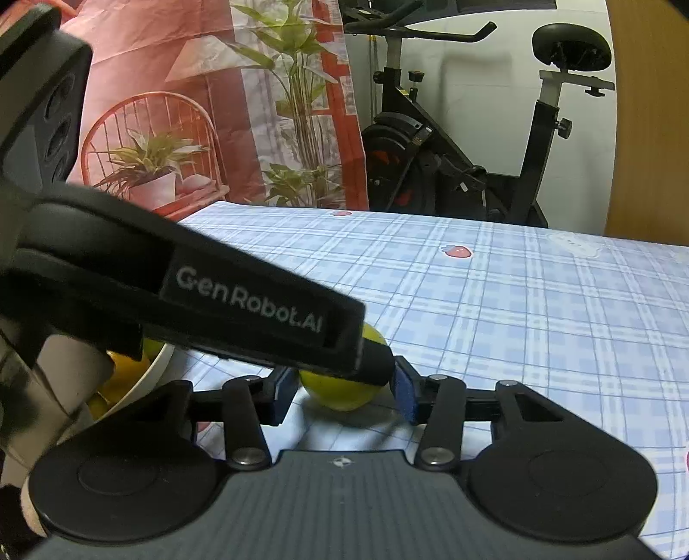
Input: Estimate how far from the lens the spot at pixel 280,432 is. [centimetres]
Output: Its depth is about 15.5 centimetres.
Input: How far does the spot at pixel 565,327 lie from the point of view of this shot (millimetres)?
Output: The spot at pixel 565,327 sits about 182 millimetres away.
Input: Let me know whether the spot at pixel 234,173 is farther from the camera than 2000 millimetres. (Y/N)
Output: N
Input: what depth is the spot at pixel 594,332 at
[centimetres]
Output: Maybe 17.0 centimetres.
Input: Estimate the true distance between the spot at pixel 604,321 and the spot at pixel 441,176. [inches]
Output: Roughly 37.9 inches in a straight line.
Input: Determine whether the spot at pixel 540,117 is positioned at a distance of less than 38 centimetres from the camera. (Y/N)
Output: N
